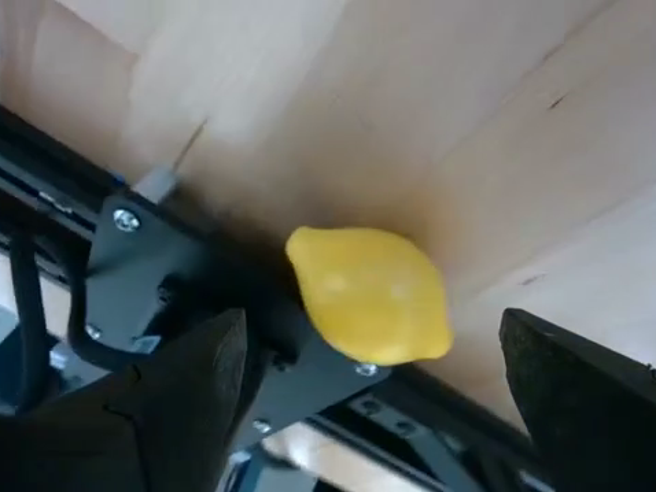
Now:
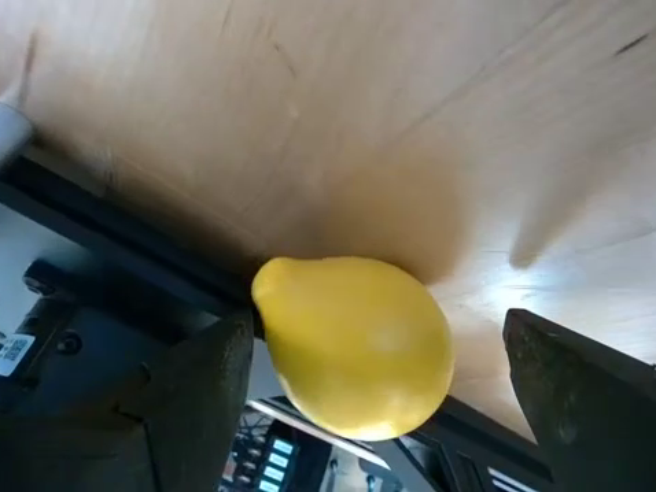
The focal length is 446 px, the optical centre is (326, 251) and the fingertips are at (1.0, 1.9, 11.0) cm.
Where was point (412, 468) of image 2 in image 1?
[457, 467]
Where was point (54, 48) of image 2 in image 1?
[214, 127]
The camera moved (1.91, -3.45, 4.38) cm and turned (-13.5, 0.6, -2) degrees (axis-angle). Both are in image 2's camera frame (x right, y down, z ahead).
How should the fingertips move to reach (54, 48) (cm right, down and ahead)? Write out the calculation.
In image 1: (214, 127)
Lens distortion: small
Corrected for the turn = (214, 127) rotated by (13.5, -0.6, 2) degrees = (204, -2)
Shift in x = 204 - 54 = 150 px
Pixels from centre = 204 - 326 = -122 px
Depth = (focal length * move right - pixels from centre * move ahead) / shift = (446 * 1.91 - (-122) * 4.38) / 150 = (851.86 - (-534.36)) / 150 = 1386.22 / 150 = 9.2 cm
Right of the camera ~ -5.8 cm
Down from the camera ~ -4.3 cm
From the fingertips = (right, down, depth) - fingertips = (-5.8, -4.3, 9.2) - (1.0, 1.9, 11.0) = (-6.8, -6.2, -1.8) cm
Between the fingers? no
